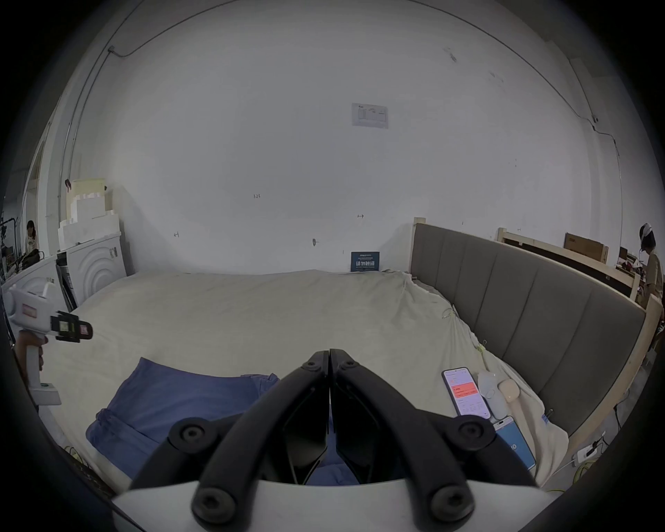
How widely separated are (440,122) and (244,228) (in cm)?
144.8

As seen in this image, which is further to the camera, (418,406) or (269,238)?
(269,238)

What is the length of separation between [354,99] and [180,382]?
4.928 feet

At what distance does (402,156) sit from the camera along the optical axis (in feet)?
3.358

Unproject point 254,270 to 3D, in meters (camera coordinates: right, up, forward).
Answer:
(-0.500, -0.026, 1.184)

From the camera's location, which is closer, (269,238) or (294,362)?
(294,362)

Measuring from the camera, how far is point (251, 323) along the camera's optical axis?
618 mm

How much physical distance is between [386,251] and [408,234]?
0.182m

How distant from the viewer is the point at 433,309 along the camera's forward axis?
0.661 m

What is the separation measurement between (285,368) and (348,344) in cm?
19.1

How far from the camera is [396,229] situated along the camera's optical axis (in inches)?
45.55

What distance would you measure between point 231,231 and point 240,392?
99.8 cm

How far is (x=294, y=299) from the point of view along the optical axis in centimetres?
80.2

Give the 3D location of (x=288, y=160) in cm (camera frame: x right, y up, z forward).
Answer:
(-25.6, 60.9, 100.8)

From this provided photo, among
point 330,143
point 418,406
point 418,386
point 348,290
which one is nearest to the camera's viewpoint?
point 418,406

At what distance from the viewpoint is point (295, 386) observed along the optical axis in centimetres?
7.0

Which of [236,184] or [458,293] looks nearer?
[458,293]

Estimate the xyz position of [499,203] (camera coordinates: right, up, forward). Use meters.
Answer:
(1.297, 0.488, 1.117)

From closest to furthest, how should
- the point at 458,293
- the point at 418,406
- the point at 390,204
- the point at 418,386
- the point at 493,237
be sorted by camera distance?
the point at 418,406, the point at 418,386, the point at 458,293, the point at 390,204, the point at 493,237

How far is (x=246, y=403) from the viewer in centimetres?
32.9

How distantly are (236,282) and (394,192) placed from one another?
1.037 metres

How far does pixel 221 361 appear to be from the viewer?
1.420 ft

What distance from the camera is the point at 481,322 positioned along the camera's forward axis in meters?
0.488
